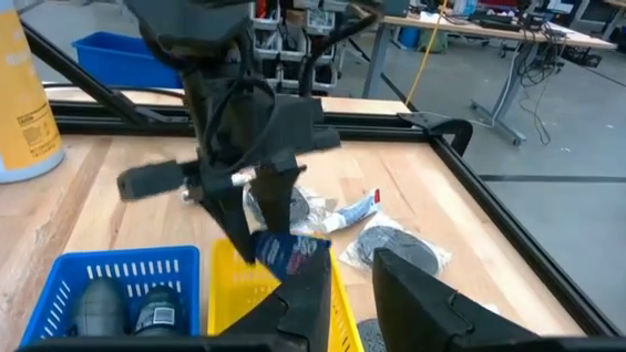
How far left/right must the TCP travel to sit in line with the blue tray located at (144,269) (inches)? Answer: 6.4 in to the left
Up or down, in the image from the gripper's camera, to point the fingers at the blue tray located at (144,269)? Answer: down
Along the direction of approach, how far does the blue tray located at (144,269) lie ahead of the tips (inches)? Answer: roughly 7.1 in
